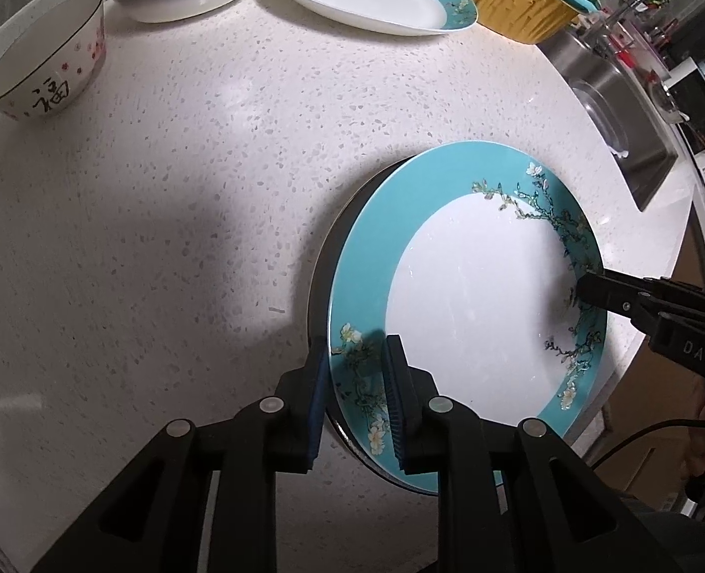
Point 239,144 — depth?
A. 2.7 in
B. 5.6 in
Answer:
B. 5.6 in
Distance of point 258,486 from the lens?
A. 0.6 in
B. 1.1 in
C. 1.9 in
Answer:
C. 1.9 in
What depth does the camera see point 292,523 at?
A. 1.0 in
B. 4.8 in
C. 2.2 in
Answer:
B. 4.8 in
Along the viewing direction, how far away is point 418,355?
A. 2.6 in
B. 23.0 in
C. 11.1 in
D. 5.3 in
Answer:
D. 5.3 in
Please report the distance between the lens and point 412,349.
A. 5.3 in
B. 3.1 in
Answer:
A. 5.3 in
